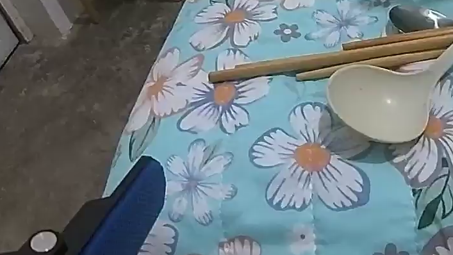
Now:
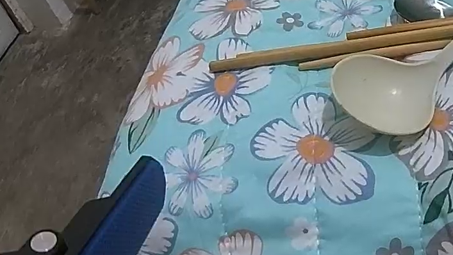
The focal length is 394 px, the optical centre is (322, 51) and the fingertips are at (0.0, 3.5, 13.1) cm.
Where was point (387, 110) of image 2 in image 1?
[382, 118]
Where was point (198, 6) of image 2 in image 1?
[198, 17]
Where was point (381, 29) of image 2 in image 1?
[376, 40]
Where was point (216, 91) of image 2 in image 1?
[216, 101]
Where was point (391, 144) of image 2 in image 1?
[386, 152]
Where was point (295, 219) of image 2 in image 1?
[293, 225]
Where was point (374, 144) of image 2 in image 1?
[369, 152]
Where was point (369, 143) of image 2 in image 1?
[364, 151]
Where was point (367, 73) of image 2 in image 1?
[363, 82]
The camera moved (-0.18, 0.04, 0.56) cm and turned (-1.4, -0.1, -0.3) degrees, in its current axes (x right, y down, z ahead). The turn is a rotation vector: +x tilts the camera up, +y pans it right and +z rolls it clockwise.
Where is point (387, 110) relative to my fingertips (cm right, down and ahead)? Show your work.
Same point in image 1: (382, 118)
Lens distortion: small
Corrected for the turn = (382, 118) rotated by (1.4, 0.1, 0.3) degrees = (382, 108)
Shift in x = 382 − 387 = -5 px, too small to triangulate
Estimated depth ≈ 20.3 cm
Right of the camera = (x − centre x) × depth ÷ focal length = (387 − 322) × 20.3 ÷ 394 = 3.3 cm
Down from the camera = (y − centre y) × depth ÷ focal length = (110 − 51) × 20.3 ÷ 394 = 3.0 cm
From the fingertips = (right, down, depth) − fingertips = (3.3, 3.0, 20.3) − (0.0, 3.5, 13.1) = (3.3, -0.5, 7.2) cm
Between the fingers? no
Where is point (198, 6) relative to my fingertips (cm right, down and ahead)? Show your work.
Same point in image 1: (198, 17)
Lens distortion: small
Corrected for the turn = (198, 17) rotated by (1.4, 0.1, 0.3) degrees = (199, 7)
Shift in x = 199 − 198 = 1 px, too small to triangulate
Estimated depth ≈ 30.4 cm
Right of the camera ≈ -9.9 cm
Down from the camera ≈ -3.6 cm
From the fingertips = (right, down, depth) − fingertips = (-9.9, -3.6, 30.4) − (0.0, 3.5, 13.1) = (-9.9, -7.1, 17.3) cm
Between the fingers? no
